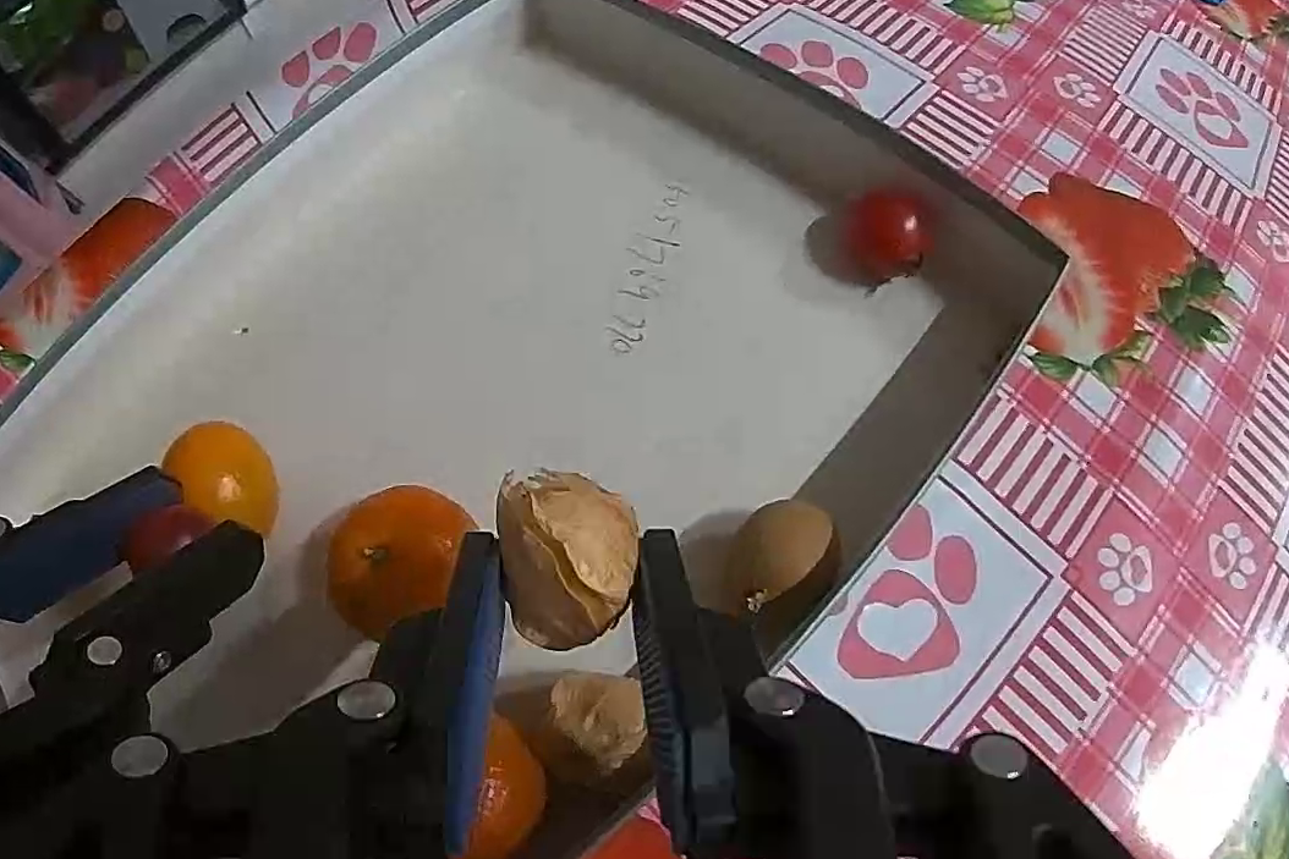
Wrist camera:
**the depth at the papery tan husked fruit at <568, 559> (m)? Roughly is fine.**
Around 0.11 m.

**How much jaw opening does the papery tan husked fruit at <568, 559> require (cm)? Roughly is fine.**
Best guess: 2 cm.

